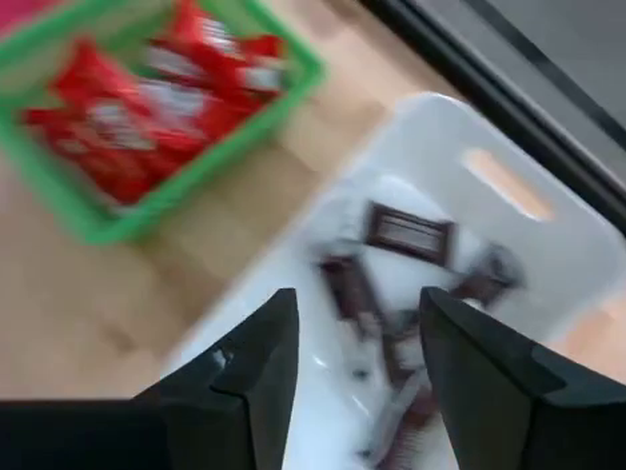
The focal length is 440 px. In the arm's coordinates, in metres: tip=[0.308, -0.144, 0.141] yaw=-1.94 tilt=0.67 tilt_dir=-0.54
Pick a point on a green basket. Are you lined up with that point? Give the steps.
Green basket: at (0, 79)
Spot straight below the gripper: (313, 346)
Error right in the image: about -0.165 m
Error up in the image: about 0.124 m
Image right, in the arm's axes = (cos(yaw), sin(yaw)) = (cos(-1.94), sin(-1.94)) = (-0.361, -0.933)
Image up, in the arm's axes = (-sin(yaw), cos(yaw)) = (0.933, -0.361)
Move = error right * image right + error up * image up = -0.165 * (-0.361, -0.933) + 0.124 * (0.933, -0.361) = (0.175, 0.109) m
New position = tip + move = (0.308, -0.144) + (0.175, 0.109) = (0.483, -0.035) m
Length of the move = sqrt(0.175^2 + 0.109^2) = 0.206 m
Lined up (within 0.02 m)? 0.206 >= 0.02, so no
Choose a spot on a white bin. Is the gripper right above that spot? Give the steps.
White bin: at (409, 172)
Spot straight below the gripper: (313, 346)
Error right in the image: about 0.059 m
Error up in the image: about 0.108 m
Image right, in the arm's axes = (cos(yaw), sin(yaw)) = (cos(-1.94), sin(-1.94)) = (-0.361, -0.933)
Image up, in the arm's axes = (-sin(yaw), cos(yaw)) = (0.933, -0.361)
Move = error right * image right + error up * image up = 0.059 * (-0.361, -0.933) + 0.108 * (0.933, -0.361) = (0.079, -0.094) m
New position = tip + move = (0.308, -0.144) + (0.079, -0.094) = (0.387, -0.238) m
Length of the move = sqrt(0.079^2 + (-0.094)^2) = 0.123 m
Lined up (within 0.02 m)? 0.123 >= 0.02, so no
